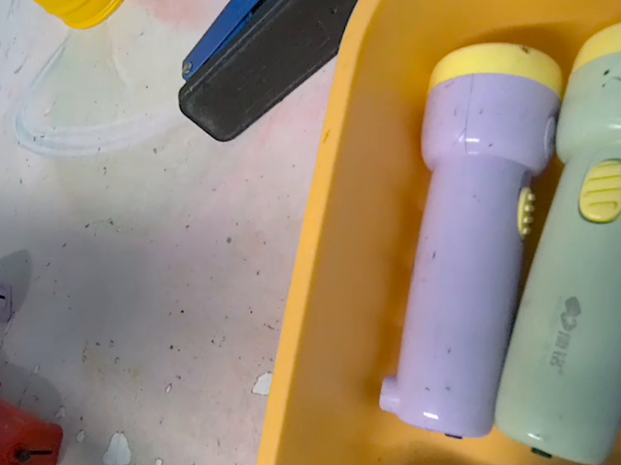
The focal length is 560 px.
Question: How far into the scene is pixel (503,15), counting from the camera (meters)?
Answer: Pixel (503,15) sits about 0.209 meters away.

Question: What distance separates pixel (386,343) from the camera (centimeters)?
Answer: It's about 20.8 centimeters away.

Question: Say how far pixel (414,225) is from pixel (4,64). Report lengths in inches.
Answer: That's roughly 15.4 inches.

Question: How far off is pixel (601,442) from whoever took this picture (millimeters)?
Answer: Somewhere near 159 millimeters.

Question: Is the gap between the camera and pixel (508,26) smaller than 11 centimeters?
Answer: no

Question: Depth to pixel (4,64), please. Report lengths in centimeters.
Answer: Looks like 46.1 centimeters.

